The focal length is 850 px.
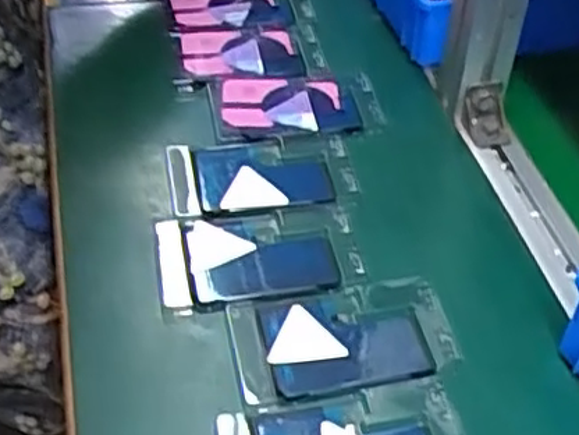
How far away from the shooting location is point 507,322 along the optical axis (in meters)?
0.501

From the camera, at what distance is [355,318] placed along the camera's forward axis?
1.637ft

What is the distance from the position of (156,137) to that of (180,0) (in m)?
0.149

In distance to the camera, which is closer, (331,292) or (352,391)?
(352,391)

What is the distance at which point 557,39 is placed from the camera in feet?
2.318

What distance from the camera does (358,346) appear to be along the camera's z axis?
1.575ft

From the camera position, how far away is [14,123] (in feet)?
2.463

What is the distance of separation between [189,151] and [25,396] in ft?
1.152

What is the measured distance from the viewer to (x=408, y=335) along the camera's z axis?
48.4 cm

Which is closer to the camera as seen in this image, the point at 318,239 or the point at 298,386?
the point at 298,386

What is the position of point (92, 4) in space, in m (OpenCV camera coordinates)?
(-0.162, -0.175, 0.714)

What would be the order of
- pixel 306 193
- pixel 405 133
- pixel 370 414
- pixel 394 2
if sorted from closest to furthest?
1. pixel 370 414
2. pixel 306 193
3. pixel 405 133
4. pixel 394 2

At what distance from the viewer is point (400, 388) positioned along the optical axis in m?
0.462

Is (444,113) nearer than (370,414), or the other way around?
(370,414)

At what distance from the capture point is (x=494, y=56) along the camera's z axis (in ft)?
1.994

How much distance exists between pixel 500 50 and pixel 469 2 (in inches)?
1.67

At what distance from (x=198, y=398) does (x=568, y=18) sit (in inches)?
17.54

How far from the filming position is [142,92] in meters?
0.636

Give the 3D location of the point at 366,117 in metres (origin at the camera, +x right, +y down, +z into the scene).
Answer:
(0.057, -0.074, 0.629)

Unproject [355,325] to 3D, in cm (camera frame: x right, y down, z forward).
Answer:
(3.9, 6.3, 49.6)

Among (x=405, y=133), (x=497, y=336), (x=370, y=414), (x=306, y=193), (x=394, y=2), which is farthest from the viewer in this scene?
(x=394, y=2)

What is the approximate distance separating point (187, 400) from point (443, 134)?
29.3cm

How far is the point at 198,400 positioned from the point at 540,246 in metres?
0.254
